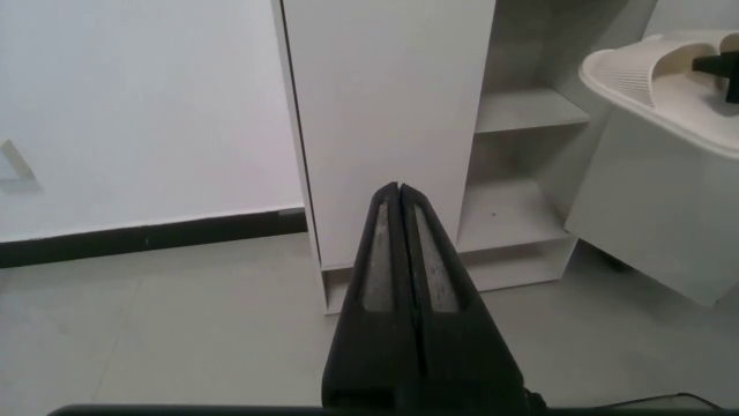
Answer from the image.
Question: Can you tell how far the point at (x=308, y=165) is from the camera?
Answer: 56.2 cm.

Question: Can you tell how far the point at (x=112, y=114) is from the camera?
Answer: 75.1 cm.

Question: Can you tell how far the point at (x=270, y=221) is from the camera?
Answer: 95.0 cm.

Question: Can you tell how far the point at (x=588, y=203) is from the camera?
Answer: 71.2 cm.

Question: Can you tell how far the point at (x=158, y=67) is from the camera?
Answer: 71.8 cm.

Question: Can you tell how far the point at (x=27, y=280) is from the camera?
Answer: 87.8 cm.

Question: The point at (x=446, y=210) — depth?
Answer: 67.1 cm.

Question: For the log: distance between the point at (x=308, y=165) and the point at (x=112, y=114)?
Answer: 48.2 cm.

